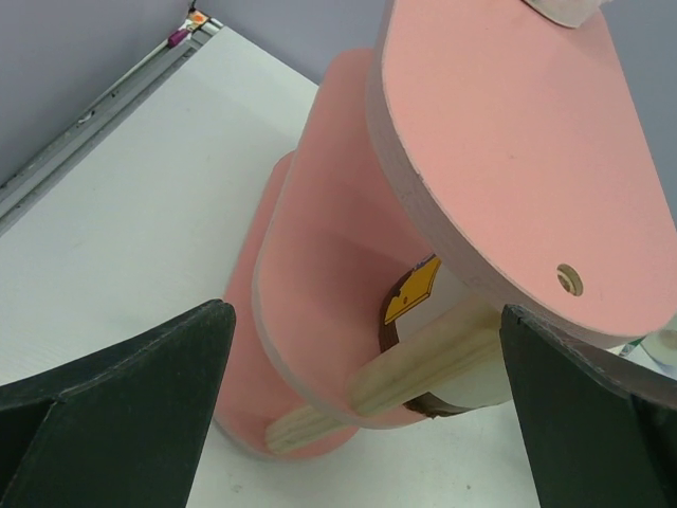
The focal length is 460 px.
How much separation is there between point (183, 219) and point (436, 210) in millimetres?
420

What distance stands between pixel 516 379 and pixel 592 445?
46mm

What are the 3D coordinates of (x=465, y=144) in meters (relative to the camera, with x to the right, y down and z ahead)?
(0.050, -0.042, 0.174)

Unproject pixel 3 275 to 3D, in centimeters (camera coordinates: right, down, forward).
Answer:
(-29.1, 1.9, 42.3)

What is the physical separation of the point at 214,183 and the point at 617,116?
1.421 feet

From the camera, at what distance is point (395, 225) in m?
0.38

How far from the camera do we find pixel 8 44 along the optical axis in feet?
1.32

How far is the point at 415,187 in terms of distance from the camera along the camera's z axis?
155mm

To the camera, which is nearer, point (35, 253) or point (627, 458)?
point (627, 458)

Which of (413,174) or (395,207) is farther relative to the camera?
(395,207)

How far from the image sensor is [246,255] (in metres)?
0.51

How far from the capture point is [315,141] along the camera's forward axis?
1.253ft

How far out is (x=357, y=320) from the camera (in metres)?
0.32

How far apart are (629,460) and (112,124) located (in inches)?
23.49

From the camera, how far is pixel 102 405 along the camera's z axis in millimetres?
85

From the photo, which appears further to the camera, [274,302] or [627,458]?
[274,302]

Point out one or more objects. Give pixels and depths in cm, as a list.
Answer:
- wooden post [432, 365]: 21.4 cm

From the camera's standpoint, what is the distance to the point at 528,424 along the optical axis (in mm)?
116
